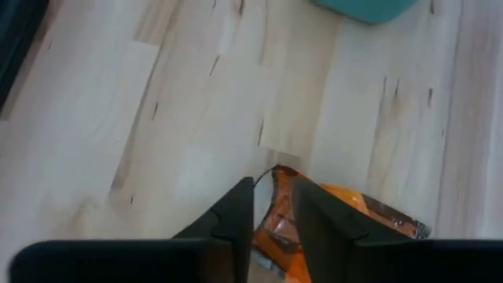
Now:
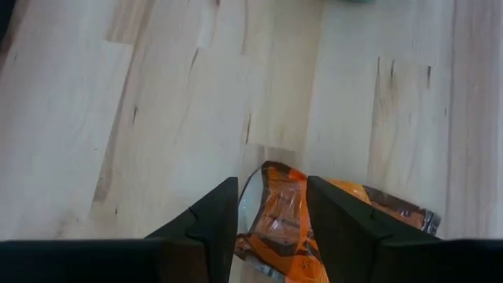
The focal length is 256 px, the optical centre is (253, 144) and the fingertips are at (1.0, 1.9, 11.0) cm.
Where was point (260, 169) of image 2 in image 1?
[270, 171]
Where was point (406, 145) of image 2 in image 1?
[404, 160]
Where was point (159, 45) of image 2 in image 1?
[183, 48]
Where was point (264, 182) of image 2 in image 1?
[274, 184]
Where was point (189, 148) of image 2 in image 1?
[203, 146]
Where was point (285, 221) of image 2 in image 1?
[291, 220]
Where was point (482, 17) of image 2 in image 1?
[483, 48]
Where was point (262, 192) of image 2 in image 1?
[272, 192]
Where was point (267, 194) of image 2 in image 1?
[276, 195]
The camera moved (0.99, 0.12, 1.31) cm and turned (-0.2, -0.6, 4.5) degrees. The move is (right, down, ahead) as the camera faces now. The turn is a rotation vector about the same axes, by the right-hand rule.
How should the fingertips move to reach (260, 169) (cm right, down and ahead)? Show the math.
Same point in image 1: (270, 171)
Lens distortion: small
With the camera's turn undone = (270, 171) rotated by (0.2, 0.6, -4.5) degrees = (275, 169)
Shift in x = 275 - 260 = 15 px
Pixels from centre = 275 - 253 = 22 px
Depth = (focal length * move right - pixels from centre * move ahead) / shift = (256 * 0.99 - 22 * 1.31) / 15 = (253.44 - 28.82) / 15 = 224.62 / 15 = 15.0 cm
Right of the camera = (x - centre x) * depth / focal length = (260 - 253) * 15.0 / 256 = 0.4 cm
Down from the camera = (y - centre y) * depth / focal length = (169 - 144) * 15.0 / 256 = 1.5 cm
Offset = (right, down, depth) - fingertips = (0.4, 1.5, 15.0) - (1.0, 1.9, 11.0) = (-0.6, -0.4, 4.0) cm
Is that point where the fingertips would close? no
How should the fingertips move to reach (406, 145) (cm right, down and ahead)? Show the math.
Same point in image 1: (404, 160)
Lens distortion: small
With the camera's turn undone = (404, 160) rotated by (0.2, 0.6, -4.5) degrees = (408, 147)
Shift in x = 408 - 406 = 2 px, too small to triangulate
Estimated depth: about 17.4 cm
Right of the camera: about 10.6 cm
Down from the camera: about 0.1 cm
Offset = (right, down, depth) - fingertips = (10.6, 0.1, 17.4) - (1.0, 1.9, 11.0) = (9.6, -1.8, 6.4) cm
Is that point where the fingertips would close? no
